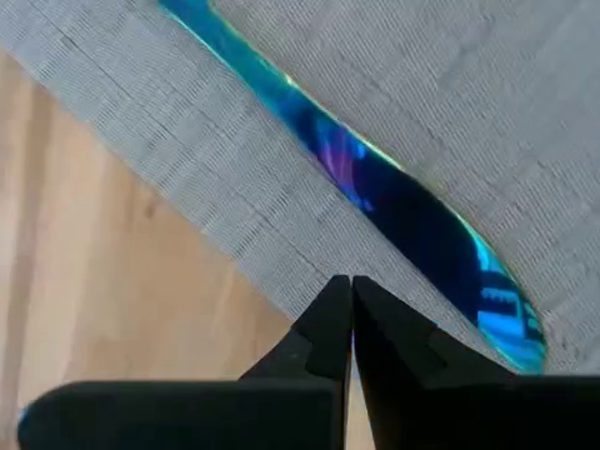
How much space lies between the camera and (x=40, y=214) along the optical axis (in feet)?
0.529

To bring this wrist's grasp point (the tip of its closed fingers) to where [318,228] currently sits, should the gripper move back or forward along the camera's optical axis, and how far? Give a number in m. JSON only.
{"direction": "forward", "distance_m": 0.024}

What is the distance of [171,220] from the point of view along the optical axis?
0.146 metres

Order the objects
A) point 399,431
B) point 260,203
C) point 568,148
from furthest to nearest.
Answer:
point 260,203 > point 568,148 > point 399,431

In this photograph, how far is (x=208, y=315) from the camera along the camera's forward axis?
14.7 cm

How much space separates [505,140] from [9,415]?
0.728ft

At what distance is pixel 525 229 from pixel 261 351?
94mm

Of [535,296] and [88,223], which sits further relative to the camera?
[88,223]

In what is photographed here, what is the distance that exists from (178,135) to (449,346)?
11.3 cm

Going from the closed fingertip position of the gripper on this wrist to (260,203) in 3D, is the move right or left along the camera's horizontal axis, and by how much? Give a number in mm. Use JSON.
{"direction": "left", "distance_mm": 27}

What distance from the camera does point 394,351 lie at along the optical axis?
0.067m

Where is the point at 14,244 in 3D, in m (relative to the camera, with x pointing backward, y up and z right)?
(-0.166, -0.008, -0.115)

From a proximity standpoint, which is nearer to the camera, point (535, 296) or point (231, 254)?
point (535, 296)

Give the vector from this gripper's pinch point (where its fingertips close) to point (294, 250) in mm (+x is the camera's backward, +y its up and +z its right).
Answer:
(-27, 10, -16)

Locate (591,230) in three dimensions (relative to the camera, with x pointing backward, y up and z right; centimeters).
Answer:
(-11.2, -0.2, 8.3)

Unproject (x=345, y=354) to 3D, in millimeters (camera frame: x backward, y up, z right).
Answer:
(-65, -21, 7)

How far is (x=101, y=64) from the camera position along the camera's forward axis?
0.482ft

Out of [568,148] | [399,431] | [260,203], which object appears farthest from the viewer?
[260,203]

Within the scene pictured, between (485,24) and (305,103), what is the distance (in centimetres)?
5.6

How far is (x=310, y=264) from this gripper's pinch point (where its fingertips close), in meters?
0.028

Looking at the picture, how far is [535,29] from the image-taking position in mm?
110

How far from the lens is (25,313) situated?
169mm

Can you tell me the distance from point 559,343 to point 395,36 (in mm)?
103

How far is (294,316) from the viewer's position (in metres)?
0.138

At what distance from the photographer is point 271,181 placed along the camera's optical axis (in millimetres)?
135

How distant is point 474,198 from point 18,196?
0.554 feet

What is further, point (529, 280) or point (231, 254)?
point (231, 254)
